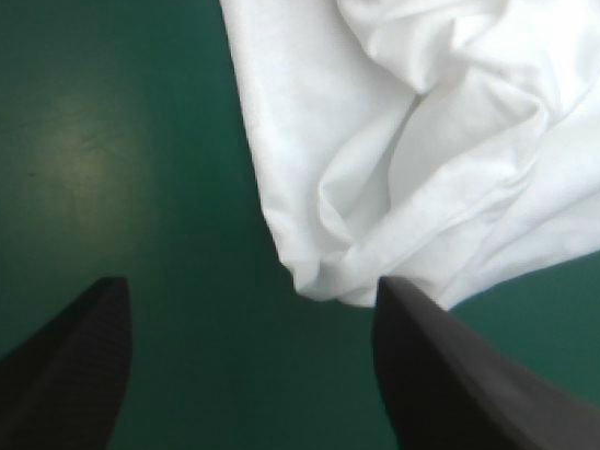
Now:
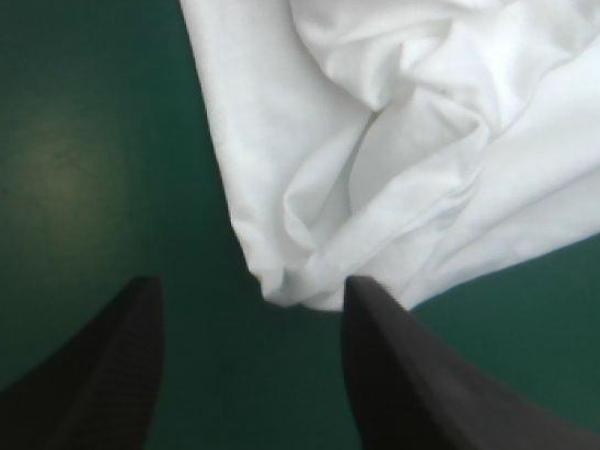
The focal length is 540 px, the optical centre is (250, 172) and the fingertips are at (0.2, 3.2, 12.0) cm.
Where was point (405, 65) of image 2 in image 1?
[457, 43]
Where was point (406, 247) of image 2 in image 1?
[452, 242]
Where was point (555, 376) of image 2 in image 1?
out of view
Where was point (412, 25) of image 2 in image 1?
[465, 0]
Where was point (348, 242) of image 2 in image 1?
[390, 234]
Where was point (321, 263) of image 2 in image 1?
[360, 256]
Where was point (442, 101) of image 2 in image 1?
[498, 83]
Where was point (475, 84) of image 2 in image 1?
[535, 65]
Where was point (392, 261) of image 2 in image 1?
[436, 256]
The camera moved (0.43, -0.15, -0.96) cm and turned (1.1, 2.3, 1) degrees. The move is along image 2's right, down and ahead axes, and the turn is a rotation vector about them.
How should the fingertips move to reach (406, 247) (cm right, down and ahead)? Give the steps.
Match in image 1: (452, 242)
Lens distortion: small
With the camera's turn undone = (452, 242) rotated by (-1.1, -2.3, -1) degrees = (429, 248)
Parallax in x = 429 − 406 = 23 px
Pixels from centre = 429 − 250 = 179 px
Depth = (focal length × move right − pixels from centre × move ahead) ÷ parallax = (540 × 0.43 − 179 × (-0.96)) ÷ 23 = (232.2 − (-171.84)) ÷ 23 = 404.04 ÷ 23 = 17.6 cm
Right of the camera = (x − centre x) × depth ÷ focal length = (406 − 250) × 17.6 ÷ 540 = 5.1 cm
Down from the camera = (y − centre y) × depth ÷ focal length = (247 − 172) × 17.6 ÷ 540 = 2.4 cm
From the fingertips = (right, down, depth) − fingertips = (5.1, 2.4, 17.6) − (0.2, 3.2, 12.0) = (4.9, -0.8, 5.6) cm
If I closed now, would that point be between the fingertips? no
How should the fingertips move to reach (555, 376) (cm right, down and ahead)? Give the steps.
Match in image 1: out of view, so can't triangulate
Depth by eye ≈ 20.7 cm
Right of the camera ≈ 11.5 cm
Down from the camera ≈ 7.7 cm
From the fingertips = (right, down, depth) − fingertips = (11.5, 7.7, 20.7) − (0.2, 3.2, 12.0) = (11.3, 4.5, 8.7) cm
If I closed now, would that point be between the fingertips? no
